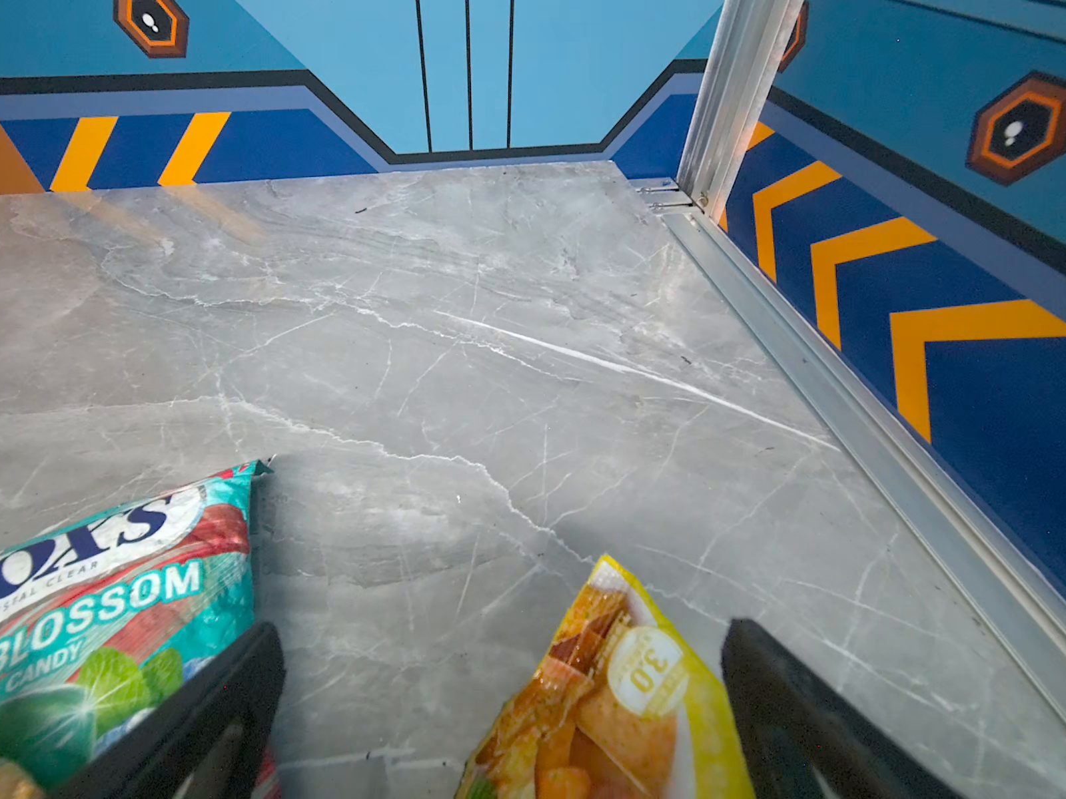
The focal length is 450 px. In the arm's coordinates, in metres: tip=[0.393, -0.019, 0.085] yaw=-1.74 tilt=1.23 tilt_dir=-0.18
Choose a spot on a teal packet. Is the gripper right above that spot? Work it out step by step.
Teal packet: at (70, 628)
Going straight down, the gripper lands at: (492, 717)
Error right in the picture ≈ -0.126 m
Error up in the picture ≈ 0.016 m
Picture right, in the arm's axes = (cos(yaw), sin(yaw)) = (cos(-1.74), sin(-1.74)) = (-0.168, -0.986)
Picture up, in the arm's axes = (-sin(yaw), cos(yaw)) = (0.986, -0.168)
Move = error right · picture right + error up · picture up = -0.126 · (-0.168, -0.986) + 0.016 · (0.986, -0.168) = (0.037, 0.122) m
New position = tip + move = (0.393, -0.019) + (0.037, 0.122) = (0.430, 0.103) m
Distance to move = √(0.037² + 0.122²) = 0.127 m
Lined up (within 0.02 m)? 0.127 ≥ 0.02, so no
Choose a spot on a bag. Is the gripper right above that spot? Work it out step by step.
Bag: at (616, 725)
Going straight down, the gripper lands at: (492, 717)
Error right in the picture ≈ 0.030 m
Error up in the picture ≈ -0.009 m
Picture right, in the arm's axes = (cos(yaw), sin(yaw)) = (cos(-1.74), sin(-1.74)) = (-0.168, -0.986)
Picture up, in the arm's axes = (-sin(yaw), cos(yaw)) = (0.986, -0.168)
Move = error right · picture right + error up · picture up = 0.030 · (-0.168, -0.986) + (-0.009) · (0.986, -0.168) = (-0.014, -0.028) m
New position = tip + move = (0.393, -0.019) + (-0.014, -0.028) = (0.379, -0.047) m
Distance to move = √((-0.014)² + (-0.028)²) = 0.031 m
Lined up (within 0.02 m)? 0.031 ≥ 0.02, so no
